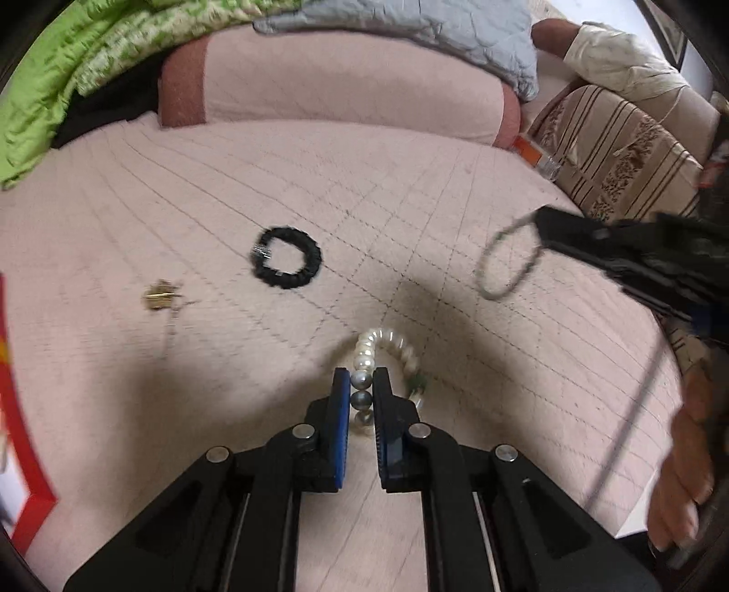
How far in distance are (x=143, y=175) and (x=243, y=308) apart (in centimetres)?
24.4

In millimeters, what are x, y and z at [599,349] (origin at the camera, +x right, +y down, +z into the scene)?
(273, 53, 233)

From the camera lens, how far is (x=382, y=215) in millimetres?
262

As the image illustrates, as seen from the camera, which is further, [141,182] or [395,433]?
[141,182]

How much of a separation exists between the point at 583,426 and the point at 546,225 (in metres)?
0.192

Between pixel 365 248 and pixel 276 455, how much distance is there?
18.9cm

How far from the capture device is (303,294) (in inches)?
7.51

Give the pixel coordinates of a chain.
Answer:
(159, 296)

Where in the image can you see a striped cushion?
(628, 150)

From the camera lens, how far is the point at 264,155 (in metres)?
0.289

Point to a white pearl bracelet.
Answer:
[390,345]

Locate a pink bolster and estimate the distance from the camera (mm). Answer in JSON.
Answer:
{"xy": [337, 86], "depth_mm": 377}

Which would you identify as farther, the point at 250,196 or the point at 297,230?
the point at 250,196

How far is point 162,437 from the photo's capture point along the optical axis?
114 mm

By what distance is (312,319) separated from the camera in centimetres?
18.1

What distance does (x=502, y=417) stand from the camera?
6.60 inches

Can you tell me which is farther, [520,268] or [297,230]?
[520,268]

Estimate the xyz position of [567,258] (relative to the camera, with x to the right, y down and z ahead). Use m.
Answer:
(0.294, -0.065, 0.319)

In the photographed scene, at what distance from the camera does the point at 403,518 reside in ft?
0.390

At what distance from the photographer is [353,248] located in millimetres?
227

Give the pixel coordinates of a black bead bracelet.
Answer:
(286, 264)

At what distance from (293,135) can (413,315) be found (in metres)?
0.310
